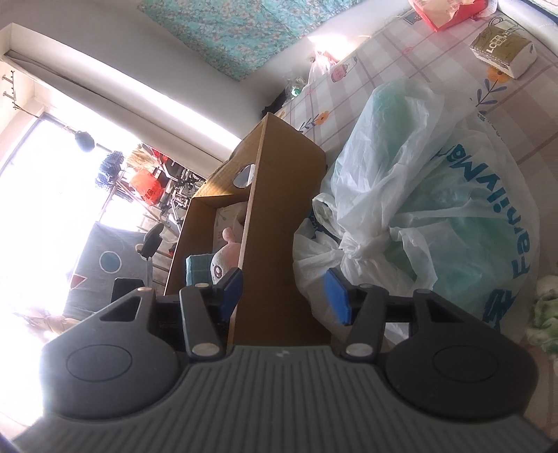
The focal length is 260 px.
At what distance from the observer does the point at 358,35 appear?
1481 mm

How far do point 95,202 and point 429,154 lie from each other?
294.7 centimetres

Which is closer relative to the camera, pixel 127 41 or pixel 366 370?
pixel 366 370

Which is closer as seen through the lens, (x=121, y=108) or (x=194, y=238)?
(x=194, y=238)

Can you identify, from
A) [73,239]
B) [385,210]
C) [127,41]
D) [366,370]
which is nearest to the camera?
[366,370]

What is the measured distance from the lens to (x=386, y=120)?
17.5 centimetres

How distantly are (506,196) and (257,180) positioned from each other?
0.784 feet

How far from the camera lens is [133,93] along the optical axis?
4.557 ft

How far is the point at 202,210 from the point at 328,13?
1.622 m

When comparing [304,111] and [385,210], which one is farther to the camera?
[304,111]

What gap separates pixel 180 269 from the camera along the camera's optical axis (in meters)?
0.465

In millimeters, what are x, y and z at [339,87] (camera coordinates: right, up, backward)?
(117, 248, -483)

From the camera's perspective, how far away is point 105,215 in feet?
7.195

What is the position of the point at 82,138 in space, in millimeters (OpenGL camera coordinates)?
(-1824, 653, -1815)

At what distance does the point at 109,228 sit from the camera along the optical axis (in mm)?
2129

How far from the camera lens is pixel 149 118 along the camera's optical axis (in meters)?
1.555

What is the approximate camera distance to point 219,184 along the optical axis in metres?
0.513

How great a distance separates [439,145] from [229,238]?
0.346 meters

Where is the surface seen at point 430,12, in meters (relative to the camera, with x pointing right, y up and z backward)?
(0.227, 0.301, -0.261)

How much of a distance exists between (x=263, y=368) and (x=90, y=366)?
40 mm

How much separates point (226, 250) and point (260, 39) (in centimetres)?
173.0

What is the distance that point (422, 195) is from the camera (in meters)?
0.146

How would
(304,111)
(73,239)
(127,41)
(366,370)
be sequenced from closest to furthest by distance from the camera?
(366,370) < (304,111) < (127,41) < (73,239)
